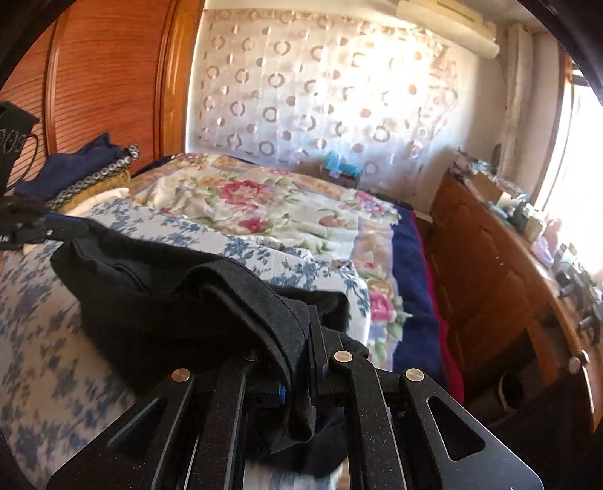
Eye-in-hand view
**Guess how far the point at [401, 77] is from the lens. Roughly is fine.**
The range from the camera to the point at [401, 77] is 128 centimeters.

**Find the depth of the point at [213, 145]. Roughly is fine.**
Looking through the camera, the point at [213, 145] is about 198 centimeters away.

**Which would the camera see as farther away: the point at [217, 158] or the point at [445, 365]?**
Ranking the point at [217, 158] and the point at [445, 365] by depth, the farther comes out as the point at [217, 158].

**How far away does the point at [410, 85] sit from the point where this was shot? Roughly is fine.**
From the look of it, the point at [410, 85] is 129 centimeters from the camera.

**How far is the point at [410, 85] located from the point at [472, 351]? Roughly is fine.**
Going straight from the point at [410, 85] to the point at [472, 351] covers 183 centimeters.

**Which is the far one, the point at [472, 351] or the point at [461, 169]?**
In terms of distance to the camera, between the point at [472, 351] and the point at [461, 169] the larger belongs to the point at [461, 169].

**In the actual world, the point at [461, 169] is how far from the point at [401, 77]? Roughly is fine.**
Measured in 3D, the distance from the point at [461, 169] to the point at [401, 77] is 85 centimeters.

